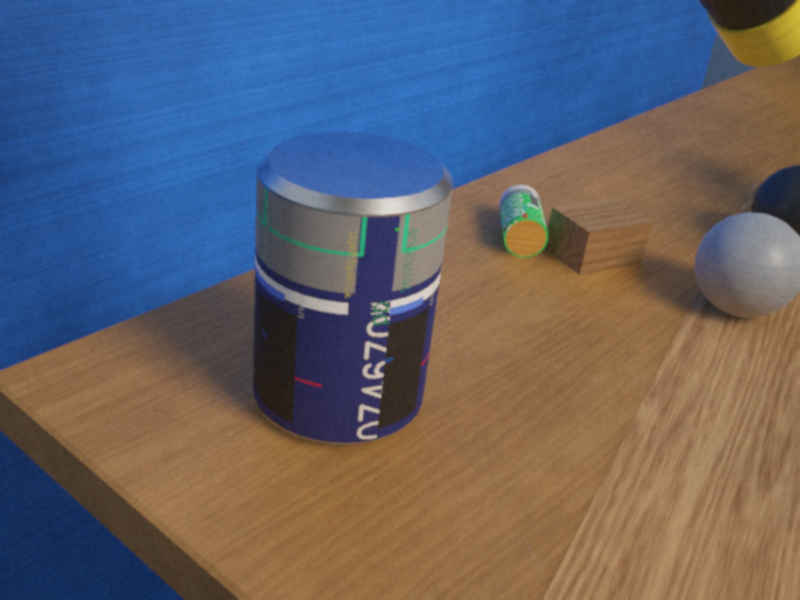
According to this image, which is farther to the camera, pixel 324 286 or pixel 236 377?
pixel 236 377

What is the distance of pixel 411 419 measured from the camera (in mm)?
363

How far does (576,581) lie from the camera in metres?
0.303

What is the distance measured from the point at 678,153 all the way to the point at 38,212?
487mm

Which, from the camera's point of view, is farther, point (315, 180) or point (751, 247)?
point (751, 247)

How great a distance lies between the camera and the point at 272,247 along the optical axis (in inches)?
12.46

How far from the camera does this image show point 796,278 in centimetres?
44.8

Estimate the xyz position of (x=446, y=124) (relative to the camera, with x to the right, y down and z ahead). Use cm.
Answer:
(4.1, -15.6, 77.1)

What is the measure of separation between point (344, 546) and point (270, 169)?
137mm

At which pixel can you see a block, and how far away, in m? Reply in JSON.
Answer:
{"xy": [597, 235], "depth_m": 0.494}

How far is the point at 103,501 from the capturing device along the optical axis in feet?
1.090

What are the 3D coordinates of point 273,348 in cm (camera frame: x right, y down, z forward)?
(-4.9, 1.9, 33.7)

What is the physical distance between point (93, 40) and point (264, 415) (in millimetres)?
251

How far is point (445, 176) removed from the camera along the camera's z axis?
12.78 inches

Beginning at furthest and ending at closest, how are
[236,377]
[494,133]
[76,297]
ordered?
[494,133]
[76,297]
[236,377]

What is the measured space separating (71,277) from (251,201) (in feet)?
0.472

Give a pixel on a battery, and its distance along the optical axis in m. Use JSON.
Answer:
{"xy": [522, 221], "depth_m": 0.503}

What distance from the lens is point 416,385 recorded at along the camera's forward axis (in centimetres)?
35.4

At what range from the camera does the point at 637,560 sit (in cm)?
31.4
